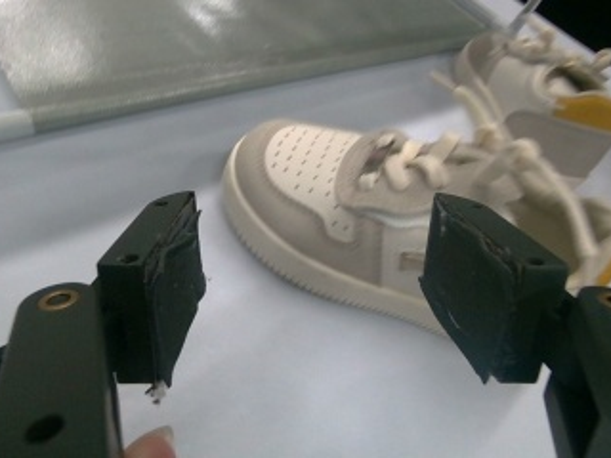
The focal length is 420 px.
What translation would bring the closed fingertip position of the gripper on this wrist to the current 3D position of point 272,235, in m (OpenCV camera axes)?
(-0.014, 0.007, 0.062)

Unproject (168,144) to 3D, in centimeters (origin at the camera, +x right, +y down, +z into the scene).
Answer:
(-6.7, -4.2, 20.2)

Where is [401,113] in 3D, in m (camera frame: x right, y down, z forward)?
(0.065, -0.079, 0.285)

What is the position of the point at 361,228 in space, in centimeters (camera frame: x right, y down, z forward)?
(2.1, 0.0, 15.5)

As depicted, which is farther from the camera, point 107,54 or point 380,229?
point 107,54

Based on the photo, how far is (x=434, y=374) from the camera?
6.89 inches

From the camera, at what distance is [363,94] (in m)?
0.28

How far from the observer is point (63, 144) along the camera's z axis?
18.2 centimetres

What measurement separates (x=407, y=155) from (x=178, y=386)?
118mm

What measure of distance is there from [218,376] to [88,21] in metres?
0.21

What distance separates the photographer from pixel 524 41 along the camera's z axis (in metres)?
0.30

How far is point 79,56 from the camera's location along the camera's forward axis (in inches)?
8.41

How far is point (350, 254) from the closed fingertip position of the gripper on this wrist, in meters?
0.06

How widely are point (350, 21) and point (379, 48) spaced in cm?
3.6

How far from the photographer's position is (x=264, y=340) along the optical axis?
160mm

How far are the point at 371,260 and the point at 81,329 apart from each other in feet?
0.38

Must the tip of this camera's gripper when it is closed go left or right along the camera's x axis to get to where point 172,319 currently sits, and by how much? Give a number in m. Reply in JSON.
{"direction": "left", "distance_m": 0.027}

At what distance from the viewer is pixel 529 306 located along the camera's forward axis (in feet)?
0.26

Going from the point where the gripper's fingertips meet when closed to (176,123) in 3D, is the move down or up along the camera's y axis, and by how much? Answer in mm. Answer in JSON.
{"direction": "up", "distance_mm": 50}

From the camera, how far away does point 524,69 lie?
0.927 feet

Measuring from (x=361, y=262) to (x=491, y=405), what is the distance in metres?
0.08

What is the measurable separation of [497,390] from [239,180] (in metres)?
0.14

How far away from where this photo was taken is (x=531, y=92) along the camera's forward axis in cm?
26.5

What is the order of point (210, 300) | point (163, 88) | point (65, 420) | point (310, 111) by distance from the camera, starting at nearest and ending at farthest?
1. point (65, 420)
2. point (210, 300)
3. point (163, 88)
4. point (310, 111)

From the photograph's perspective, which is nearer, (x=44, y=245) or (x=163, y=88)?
(x=44, y=245)

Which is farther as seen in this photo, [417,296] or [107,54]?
[107,54]

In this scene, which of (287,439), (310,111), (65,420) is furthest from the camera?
(310,111)
